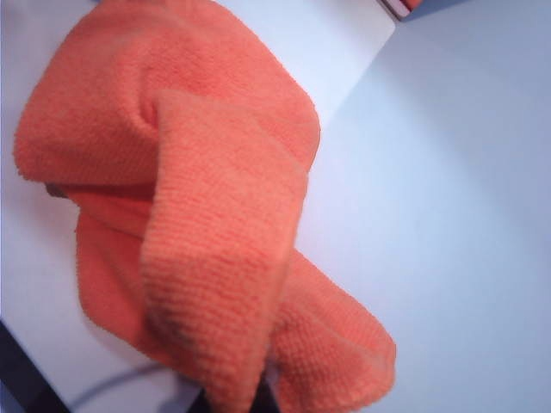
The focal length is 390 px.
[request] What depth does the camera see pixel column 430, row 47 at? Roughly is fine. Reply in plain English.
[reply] Approximately 292 millimetres.
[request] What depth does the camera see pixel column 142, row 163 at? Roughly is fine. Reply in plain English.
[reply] Approximately 169 millimetres.
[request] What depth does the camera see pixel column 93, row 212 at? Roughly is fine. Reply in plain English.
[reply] Approximately 204 millimetres.
